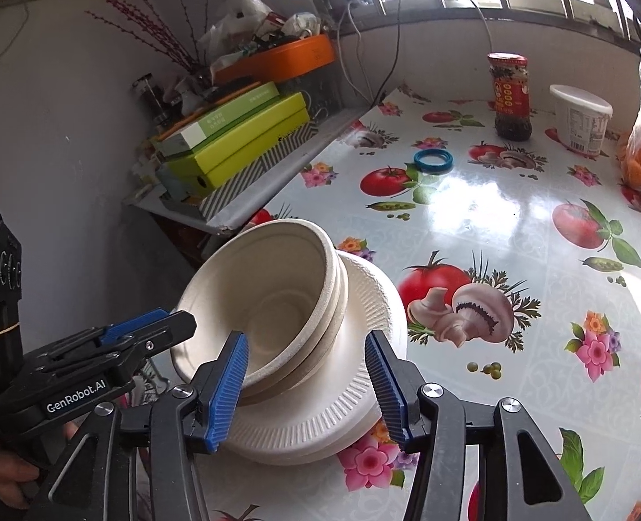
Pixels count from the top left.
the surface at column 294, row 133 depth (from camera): 52.8 centimetres
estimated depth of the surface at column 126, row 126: 74.0 centimetres
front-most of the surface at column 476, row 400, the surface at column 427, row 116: The surface at column 476, row 400
